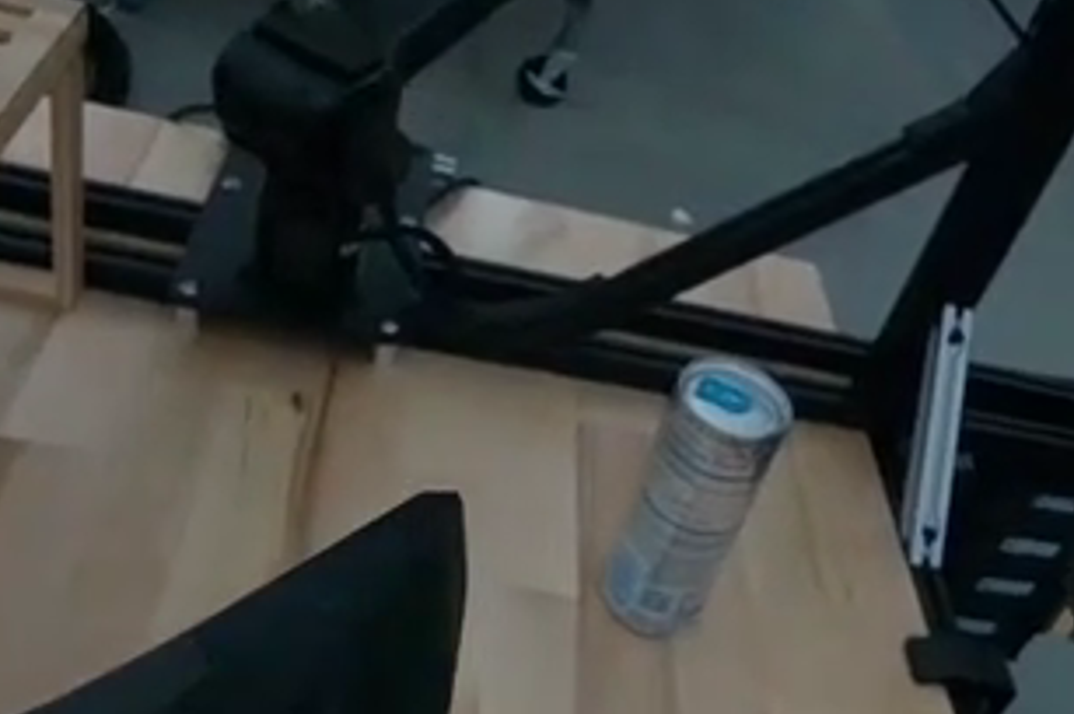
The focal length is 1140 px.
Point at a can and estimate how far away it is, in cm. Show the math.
Location: (725, 425)
Edges: (647, 476), (742, 521)
Apparent size = sqrt((742 - 647)**2 + (521 - 476)**2) = 105 px
True size ~ 4.7 cm
Distance from the camera = focal length * true size / apparent size = 1140 * 4.7 / 105 = 51.0 cm
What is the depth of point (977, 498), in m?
0.772
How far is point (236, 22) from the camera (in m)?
2.709
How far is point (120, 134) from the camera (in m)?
0.722
